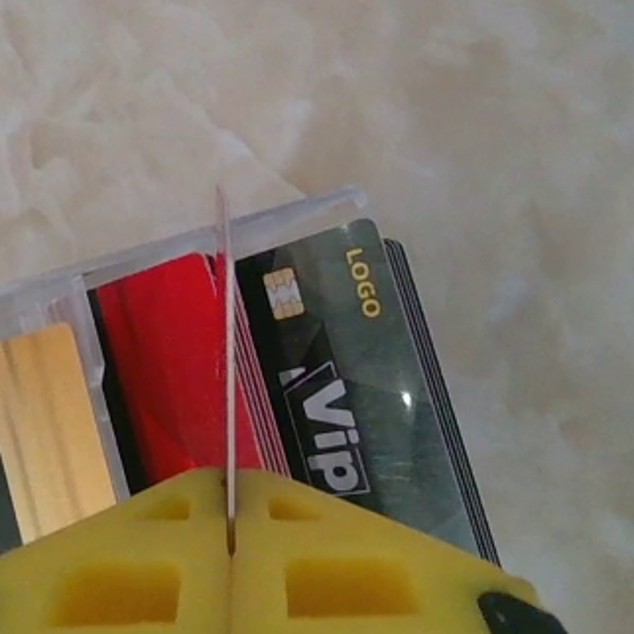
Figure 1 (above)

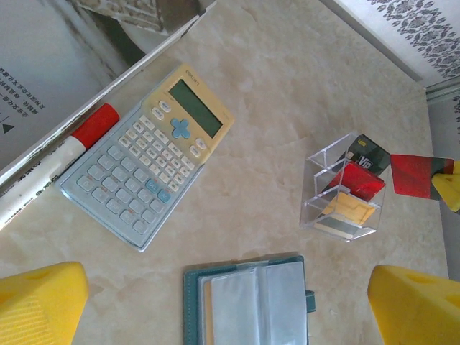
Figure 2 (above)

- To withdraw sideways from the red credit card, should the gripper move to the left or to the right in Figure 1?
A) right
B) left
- A
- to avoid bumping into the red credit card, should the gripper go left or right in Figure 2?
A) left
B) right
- A
